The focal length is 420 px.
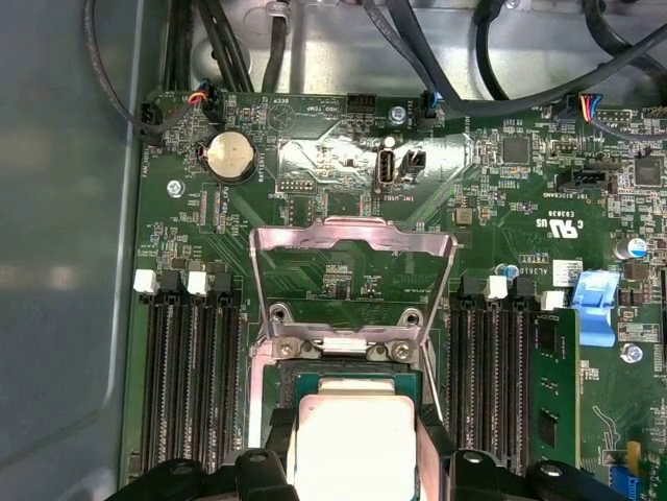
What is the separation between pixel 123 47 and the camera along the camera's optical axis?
6.43 inches

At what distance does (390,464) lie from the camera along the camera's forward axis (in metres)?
0.144

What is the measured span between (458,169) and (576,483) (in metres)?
0.122

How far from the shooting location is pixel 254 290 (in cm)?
17.3

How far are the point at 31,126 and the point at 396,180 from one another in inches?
5.06

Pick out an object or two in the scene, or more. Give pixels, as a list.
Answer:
- cpu cover [355, 242]

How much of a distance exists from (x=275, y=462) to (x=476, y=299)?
3.98 inches

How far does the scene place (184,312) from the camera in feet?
0.551

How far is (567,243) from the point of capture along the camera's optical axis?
176 mm

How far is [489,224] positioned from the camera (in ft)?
0.578

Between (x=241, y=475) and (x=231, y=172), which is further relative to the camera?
(x=231, y=172)

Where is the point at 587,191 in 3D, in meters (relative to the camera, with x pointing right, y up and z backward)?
(0.111, 0.027, -0.178)

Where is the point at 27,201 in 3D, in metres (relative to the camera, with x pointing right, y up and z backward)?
(-0.086, 0.015, -0.115)

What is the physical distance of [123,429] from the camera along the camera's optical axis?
0.548ft

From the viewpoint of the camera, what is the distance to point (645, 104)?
7.52 inches

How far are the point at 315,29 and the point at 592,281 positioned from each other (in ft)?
0.550

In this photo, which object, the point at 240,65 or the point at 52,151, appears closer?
the point at 52,151

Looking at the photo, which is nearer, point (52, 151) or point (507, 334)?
point (52, 151)
